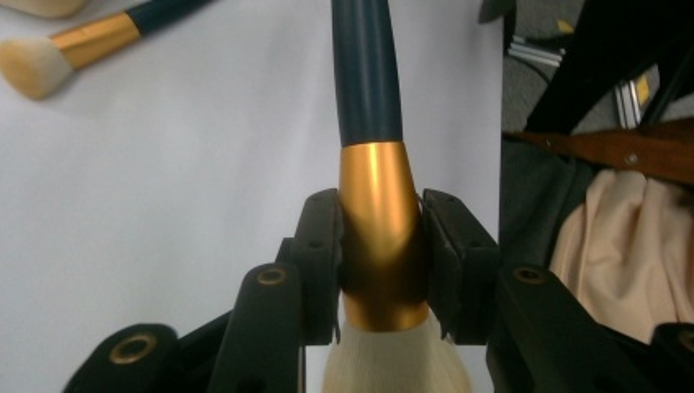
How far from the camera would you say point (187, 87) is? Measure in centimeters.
Around 23.2 cm.
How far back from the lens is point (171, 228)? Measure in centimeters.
Close to 19.8 cm.
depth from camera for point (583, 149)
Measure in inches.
It's about 14.4 in away.
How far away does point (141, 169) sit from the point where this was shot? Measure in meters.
Roughly 0.207 m.
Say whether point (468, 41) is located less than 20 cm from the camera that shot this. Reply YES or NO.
NO
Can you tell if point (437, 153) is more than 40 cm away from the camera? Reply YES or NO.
NO
